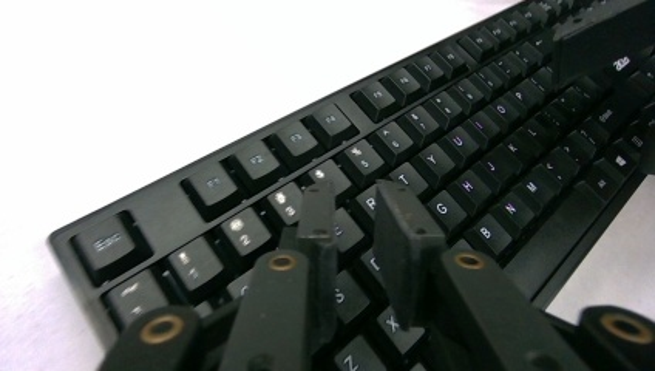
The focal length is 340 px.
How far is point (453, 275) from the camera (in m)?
0.06
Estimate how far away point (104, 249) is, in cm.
10.5
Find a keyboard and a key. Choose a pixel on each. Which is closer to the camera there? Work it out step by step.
Keyboard: pixel (512, 150), depth ≈ 16.1 cm
Key: pixel (254, 161), depth ≈ 12.9 cm
Depths: 12.9 < 16.1
Closer to the camera: key
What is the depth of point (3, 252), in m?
0.12
